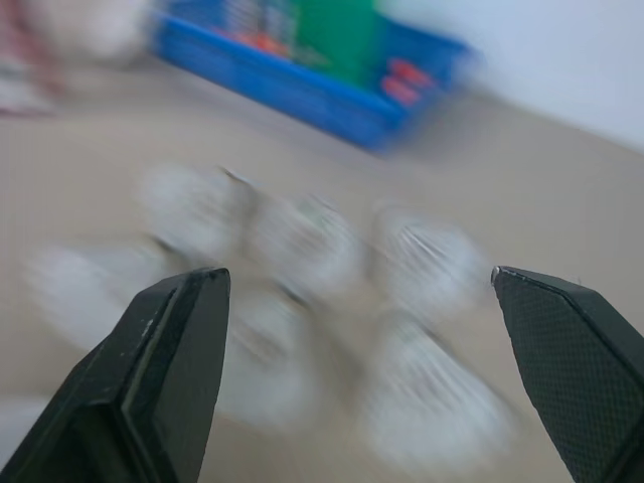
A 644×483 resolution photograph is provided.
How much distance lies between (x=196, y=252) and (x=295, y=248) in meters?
0.067

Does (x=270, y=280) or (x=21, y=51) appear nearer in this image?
(x=270, y=280)

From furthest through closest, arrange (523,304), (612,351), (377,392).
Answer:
(377,392), (523,304), (612,351)

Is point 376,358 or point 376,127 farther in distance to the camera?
point 376,127

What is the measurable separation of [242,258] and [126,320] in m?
0.200

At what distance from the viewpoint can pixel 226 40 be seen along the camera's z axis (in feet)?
1.338

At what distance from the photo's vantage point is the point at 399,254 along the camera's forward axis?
28.1 centimetres

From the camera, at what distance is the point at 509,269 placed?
100mm

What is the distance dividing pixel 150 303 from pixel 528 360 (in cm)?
8.0

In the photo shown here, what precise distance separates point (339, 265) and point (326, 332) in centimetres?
5.7

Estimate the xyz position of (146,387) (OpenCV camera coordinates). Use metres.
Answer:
(-0.026, 0.021, 0.057)

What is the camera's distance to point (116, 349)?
62mm

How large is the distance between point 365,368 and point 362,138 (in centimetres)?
25.7

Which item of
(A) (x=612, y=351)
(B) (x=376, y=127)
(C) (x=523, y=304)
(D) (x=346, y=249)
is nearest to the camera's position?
(A) (x=612, y=351)

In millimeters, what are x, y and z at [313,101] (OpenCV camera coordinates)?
(-11, -146, 406)

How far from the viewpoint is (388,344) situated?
0.754 feet

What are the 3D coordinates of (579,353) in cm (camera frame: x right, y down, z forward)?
(4.5, 2.0, 7.0)

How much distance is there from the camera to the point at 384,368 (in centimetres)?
21.7

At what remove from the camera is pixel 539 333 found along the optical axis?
0.083 meters

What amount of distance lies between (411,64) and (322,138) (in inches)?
7.63

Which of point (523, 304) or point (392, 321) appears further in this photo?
point (392, 321)

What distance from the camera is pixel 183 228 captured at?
0.914 ft

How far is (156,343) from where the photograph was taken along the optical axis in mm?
63
